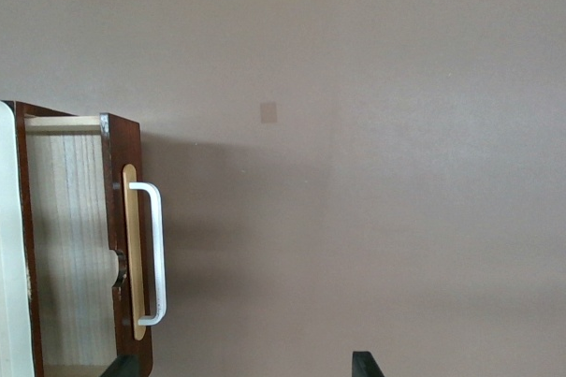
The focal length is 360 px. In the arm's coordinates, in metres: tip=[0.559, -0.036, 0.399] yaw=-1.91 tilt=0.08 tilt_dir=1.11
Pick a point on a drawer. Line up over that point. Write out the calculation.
Drawer: pixel (71, 257)
Going straight down, the gripper lands at: (280, 219)
Offset right in the picture: about -0.242 m
Offset up in the picture: about -0.025 m
Picture right, in the arm's axes = (cos(yaw), sin(yaw)) = (cos(-1.91), sin(-1.91)) = (-0.333, -0.943)
Picture up, in the arm's axes = (-sin(yaw), cos(yaw)) = (0.943, -0.333)
Move = offset right * picture right + offset up * picture up = -0.242 * (-0.333, -0.943) + (-0.025) * (0.943, -0.333) = (0.057, 0.237) m
Goal = tip + move = (0.559, -0.036) + (0.057, 0.237) = (0.616, 0.201) m
Distance to move = sqrt(0.057^2 + 0.237^2) = 0.244 m
Lined up to begin with (within 0.02 m)? 0.244 >= 0.02, so no
